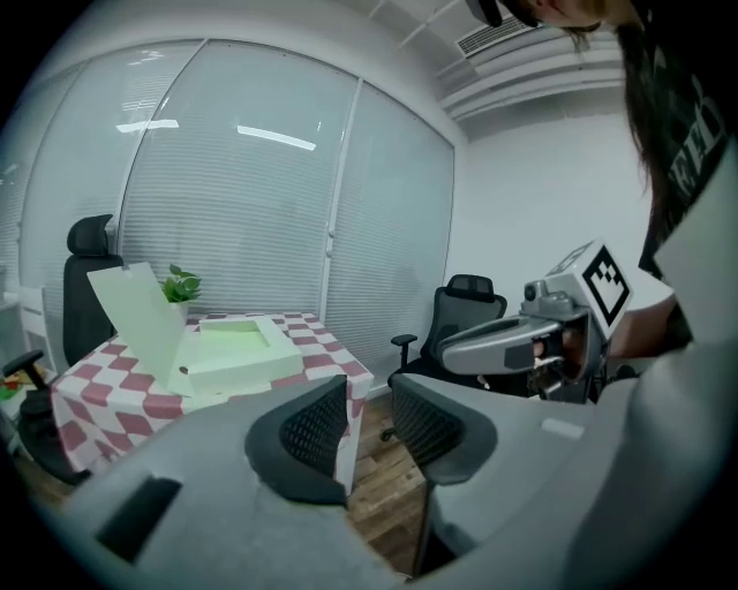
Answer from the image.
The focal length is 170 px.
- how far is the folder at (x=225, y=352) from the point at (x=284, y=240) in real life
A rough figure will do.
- The point at (x=284, y=240) and the folder at (x=225, y=352) are 592 mm apart.
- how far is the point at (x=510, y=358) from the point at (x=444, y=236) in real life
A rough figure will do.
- The point at (x=444, y=236) and the point at (x=510, y=358) are 1550 mm apart.
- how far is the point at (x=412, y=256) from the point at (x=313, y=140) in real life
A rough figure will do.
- The point at (x=313, y=140) and the point at (x=412, y=256) are 995 mm apart.
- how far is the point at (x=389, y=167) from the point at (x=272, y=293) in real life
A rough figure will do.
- The point at (x=272, y=293) and the point at (x=389, y=167) are 1077 mm apart.
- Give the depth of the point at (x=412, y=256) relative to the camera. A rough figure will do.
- The point at (x=412, y=256) lies at roughly 1275 mm from the camera.
